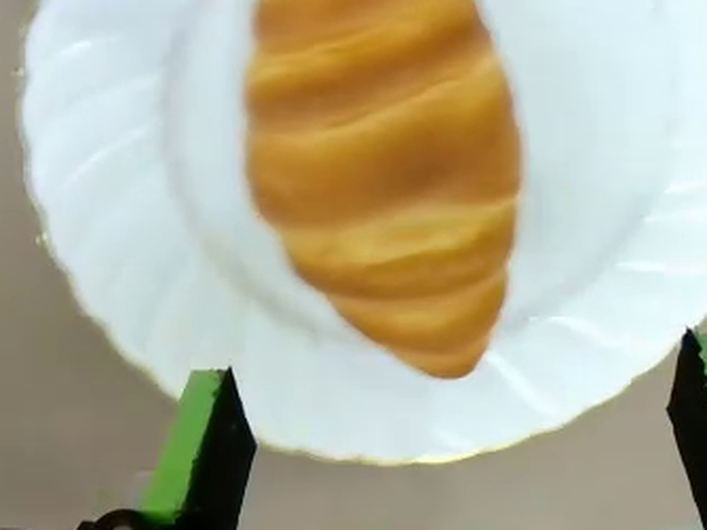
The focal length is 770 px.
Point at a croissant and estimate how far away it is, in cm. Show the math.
Location: (383, 142)
Opposite edges: (247, 109), (511, 109)
Apparent size = 511 − 247 = 264 px
Real size ≈ 6.3 cm
Distance = focal length × real size / apparent size = 770 × 6.3 / 264 = 18.4 cm
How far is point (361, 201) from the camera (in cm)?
17.3
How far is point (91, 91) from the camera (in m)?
0.191
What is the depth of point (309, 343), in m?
0.227
